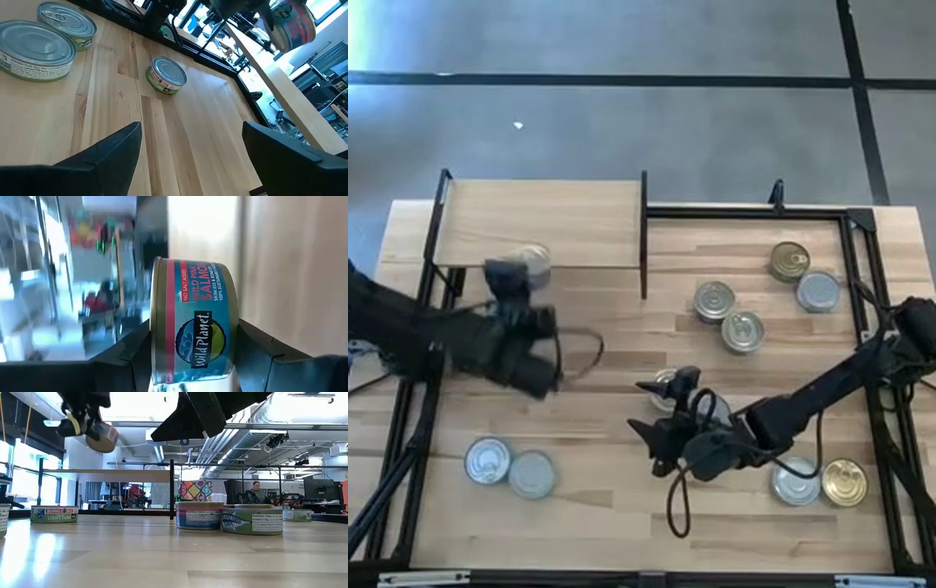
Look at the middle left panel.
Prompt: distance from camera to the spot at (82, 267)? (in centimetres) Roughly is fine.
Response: 378

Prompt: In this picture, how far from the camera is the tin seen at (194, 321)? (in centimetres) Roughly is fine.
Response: 9

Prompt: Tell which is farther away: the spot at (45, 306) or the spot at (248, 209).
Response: spot at (45, 306)

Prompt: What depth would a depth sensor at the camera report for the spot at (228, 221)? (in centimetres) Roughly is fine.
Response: 41

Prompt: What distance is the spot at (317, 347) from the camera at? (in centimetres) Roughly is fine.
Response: 26

